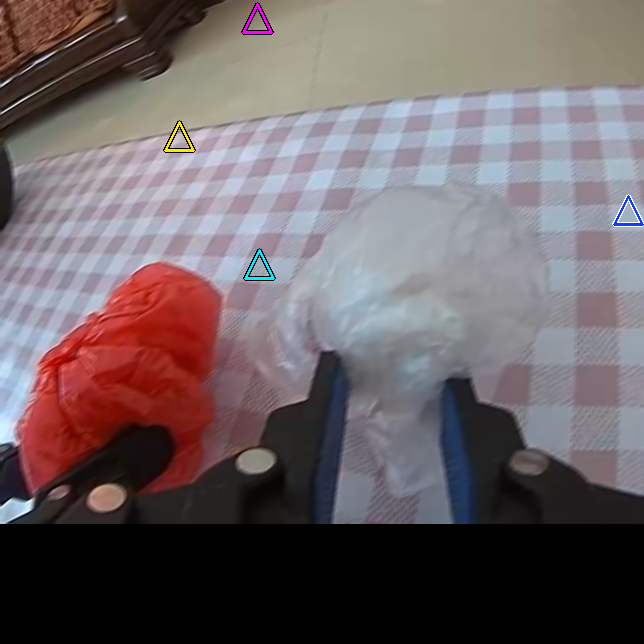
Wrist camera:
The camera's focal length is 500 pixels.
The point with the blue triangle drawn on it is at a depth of 0.17 metres.
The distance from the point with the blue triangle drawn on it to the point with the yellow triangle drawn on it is 0.30 metres.
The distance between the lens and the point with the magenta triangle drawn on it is 1.93 metres.
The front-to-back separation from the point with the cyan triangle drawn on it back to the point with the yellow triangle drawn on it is 0.12 metres.
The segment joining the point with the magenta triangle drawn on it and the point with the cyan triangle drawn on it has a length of 2.01 metres.
